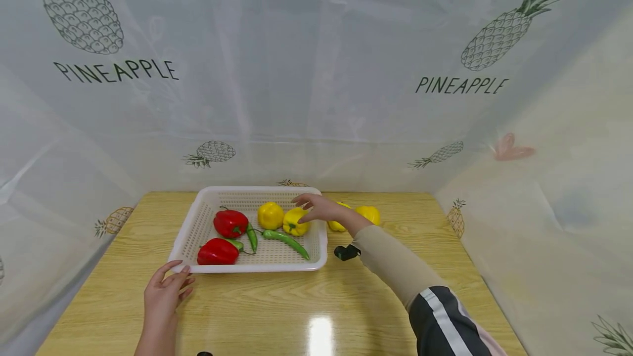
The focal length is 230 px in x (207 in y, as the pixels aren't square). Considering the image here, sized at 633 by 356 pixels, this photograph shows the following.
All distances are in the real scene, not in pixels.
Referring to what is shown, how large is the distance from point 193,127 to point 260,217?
306mm

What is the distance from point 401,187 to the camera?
78.5 centimetres

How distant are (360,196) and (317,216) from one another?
1.005ft

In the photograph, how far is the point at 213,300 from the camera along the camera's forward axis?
0.52 m

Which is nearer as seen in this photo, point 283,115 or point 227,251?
point 283,115

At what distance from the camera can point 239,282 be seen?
55.1cm

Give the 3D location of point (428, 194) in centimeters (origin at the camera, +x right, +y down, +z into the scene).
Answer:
(40.7, 6.6, 81.9)

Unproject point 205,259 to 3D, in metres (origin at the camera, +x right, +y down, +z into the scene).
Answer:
(-0.263, 0.217, 0.537)

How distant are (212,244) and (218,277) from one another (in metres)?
0.09

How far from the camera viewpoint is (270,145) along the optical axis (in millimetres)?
547

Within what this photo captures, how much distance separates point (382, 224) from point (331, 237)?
0.556ft

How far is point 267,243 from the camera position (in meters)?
0.63

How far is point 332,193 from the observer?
0.80 meters

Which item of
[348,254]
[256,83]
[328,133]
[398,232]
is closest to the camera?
[256,83]

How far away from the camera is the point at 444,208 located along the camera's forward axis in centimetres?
76.6

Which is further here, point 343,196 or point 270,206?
point 343,196

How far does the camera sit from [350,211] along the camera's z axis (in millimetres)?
477

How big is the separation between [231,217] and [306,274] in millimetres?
256

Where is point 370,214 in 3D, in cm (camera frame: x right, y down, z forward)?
(15.6, 11.8, 64.8)

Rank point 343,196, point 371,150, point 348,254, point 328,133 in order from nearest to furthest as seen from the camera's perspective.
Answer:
point 348,254 < point 328,133 < point 371,150 < point 343,196

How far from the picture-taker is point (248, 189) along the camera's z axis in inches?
26.69

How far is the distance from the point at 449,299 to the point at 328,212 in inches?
10.24

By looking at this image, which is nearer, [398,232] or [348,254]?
[348,254]
